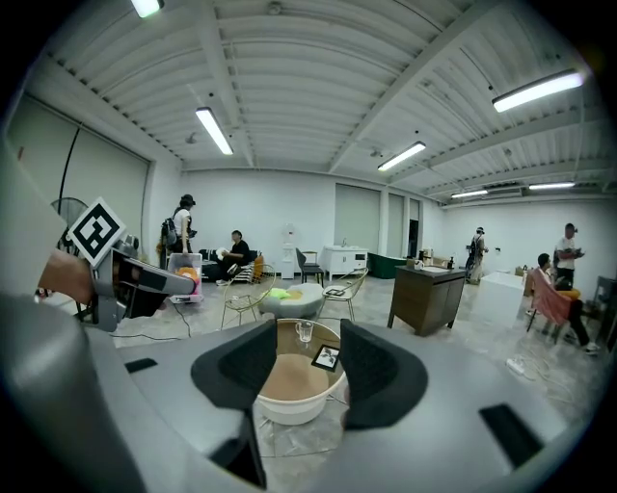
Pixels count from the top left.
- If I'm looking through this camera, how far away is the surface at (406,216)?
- 4.071 m
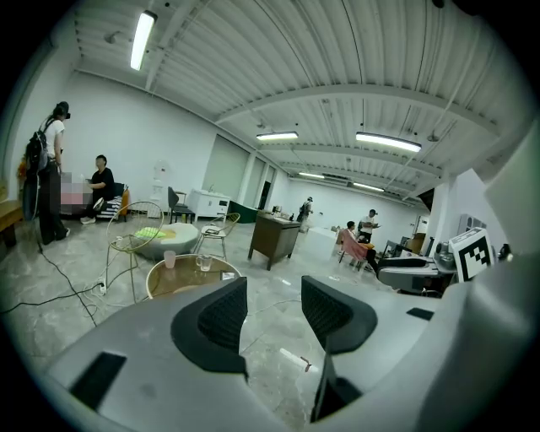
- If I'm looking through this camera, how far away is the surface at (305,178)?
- 5.200 m
